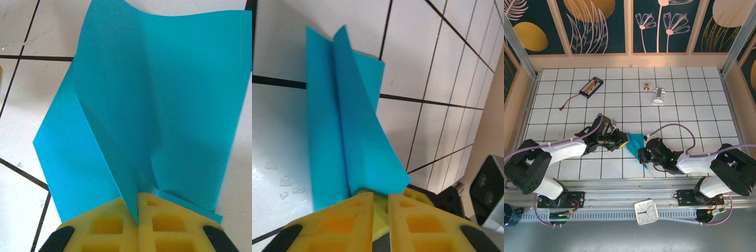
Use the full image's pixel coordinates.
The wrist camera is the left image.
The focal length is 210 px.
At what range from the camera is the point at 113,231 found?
0.234 ft

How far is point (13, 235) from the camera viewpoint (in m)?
0.161

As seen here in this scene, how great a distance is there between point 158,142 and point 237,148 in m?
0.040

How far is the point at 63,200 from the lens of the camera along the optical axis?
0.144 metres

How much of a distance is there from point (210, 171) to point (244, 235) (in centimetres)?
3.0

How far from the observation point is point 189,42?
4.65 inches

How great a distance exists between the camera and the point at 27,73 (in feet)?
0.651

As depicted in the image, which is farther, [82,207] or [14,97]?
[14,97]

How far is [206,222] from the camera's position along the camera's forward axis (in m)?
0.064

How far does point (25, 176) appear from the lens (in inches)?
6.66

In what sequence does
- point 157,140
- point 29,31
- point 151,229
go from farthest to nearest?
1. point 29,31
2. point 157,140
3. point 151,229

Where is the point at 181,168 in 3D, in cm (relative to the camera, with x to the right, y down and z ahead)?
(2.9, 2.2, 10.7)

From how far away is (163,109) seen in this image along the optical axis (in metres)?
0.120

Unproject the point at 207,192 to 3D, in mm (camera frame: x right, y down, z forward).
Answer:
(39, 32, 98)

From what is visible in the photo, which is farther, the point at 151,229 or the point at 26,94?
the point at 26,94

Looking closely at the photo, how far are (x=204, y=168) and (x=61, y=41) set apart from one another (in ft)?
0.516

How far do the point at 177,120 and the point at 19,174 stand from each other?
5.44 inches

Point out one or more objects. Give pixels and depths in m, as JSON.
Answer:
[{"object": "paper plane", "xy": [164, 94], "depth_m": 0.121}]
